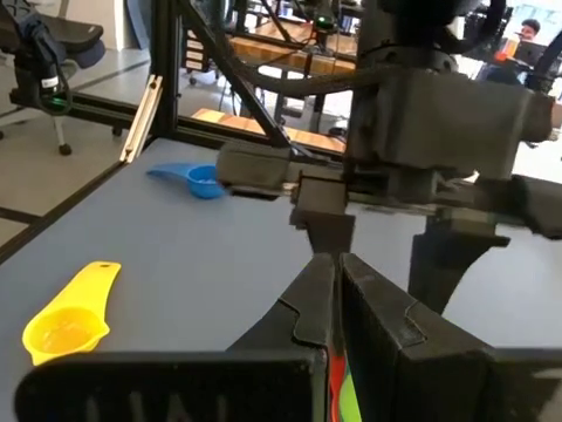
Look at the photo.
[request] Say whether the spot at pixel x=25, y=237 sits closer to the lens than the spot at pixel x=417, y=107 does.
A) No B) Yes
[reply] A
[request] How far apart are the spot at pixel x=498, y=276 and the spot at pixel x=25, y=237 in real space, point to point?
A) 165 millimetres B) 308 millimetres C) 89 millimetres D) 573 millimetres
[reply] D
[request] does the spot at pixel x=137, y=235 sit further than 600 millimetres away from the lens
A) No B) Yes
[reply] A
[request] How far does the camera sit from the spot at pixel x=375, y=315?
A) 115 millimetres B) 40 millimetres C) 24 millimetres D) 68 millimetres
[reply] D
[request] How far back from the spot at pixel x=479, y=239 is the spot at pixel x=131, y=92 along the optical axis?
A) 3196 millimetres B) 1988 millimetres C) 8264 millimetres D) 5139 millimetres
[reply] A
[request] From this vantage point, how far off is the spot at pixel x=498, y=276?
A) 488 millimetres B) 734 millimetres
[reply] A
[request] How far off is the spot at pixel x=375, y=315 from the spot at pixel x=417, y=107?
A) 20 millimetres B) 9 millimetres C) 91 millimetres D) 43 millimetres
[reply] C
